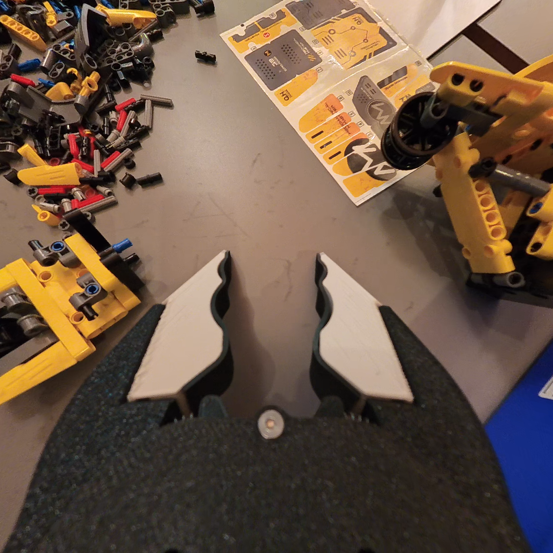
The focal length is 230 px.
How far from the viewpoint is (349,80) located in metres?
0.187

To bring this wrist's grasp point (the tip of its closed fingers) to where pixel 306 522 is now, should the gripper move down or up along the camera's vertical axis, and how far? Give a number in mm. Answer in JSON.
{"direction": "down", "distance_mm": 56}

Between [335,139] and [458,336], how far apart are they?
160 millimetres

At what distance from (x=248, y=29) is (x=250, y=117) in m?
0.090

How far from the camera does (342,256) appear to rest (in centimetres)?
15.7

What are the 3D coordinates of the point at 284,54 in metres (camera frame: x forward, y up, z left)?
(0.192, 0.184, -0.006)

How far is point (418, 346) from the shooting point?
0.075 metres

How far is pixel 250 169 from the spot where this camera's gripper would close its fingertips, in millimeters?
69

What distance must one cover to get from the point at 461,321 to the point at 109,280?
21.0 centimetres

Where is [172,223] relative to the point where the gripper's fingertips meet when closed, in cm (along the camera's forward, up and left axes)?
(0.6, 2.2, 7.1)

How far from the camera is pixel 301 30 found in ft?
0.648

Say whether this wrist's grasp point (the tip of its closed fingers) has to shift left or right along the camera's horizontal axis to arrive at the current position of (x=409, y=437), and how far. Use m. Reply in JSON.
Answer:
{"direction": "right", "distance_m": 0.031}

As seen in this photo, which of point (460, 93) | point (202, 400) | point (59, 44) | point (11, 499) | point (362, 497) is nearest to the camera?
point (362, 497)

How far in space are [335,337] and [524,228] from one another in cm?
13.6

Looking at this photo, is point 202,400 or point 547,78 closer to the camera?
point 202,400

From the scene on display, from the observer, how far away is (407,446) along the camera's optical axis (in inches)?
1.92

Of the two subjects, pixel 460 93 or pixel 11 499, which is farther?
pixel 11 499

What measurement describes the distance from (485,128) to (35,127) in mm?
281

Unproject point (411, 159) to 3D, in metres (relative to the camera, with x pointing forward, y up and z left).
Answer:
(0.125, 0.063, -0.073)

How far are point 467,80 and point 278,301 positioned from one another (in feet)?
0.444

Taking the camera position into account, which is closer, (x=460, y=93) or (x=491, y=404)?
(x=460, y=93)

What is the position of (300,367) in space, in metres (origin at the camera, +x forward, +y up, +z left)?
(0.140, -0.055, -0.015)

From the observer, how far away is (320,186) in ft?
0.551

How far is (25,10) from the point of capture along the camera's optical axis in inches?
7.10

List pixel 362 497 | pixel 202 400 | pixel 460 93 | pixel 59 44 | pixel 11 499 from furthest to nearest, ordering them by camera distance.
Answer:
pixel 59 44 > pixel 11 499 > pixel 460 93 > pixel 202 400 > pixel 362 497

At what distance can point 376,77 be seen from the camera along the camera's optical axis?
188 mm

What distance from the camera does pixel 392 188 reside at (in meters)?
0.169
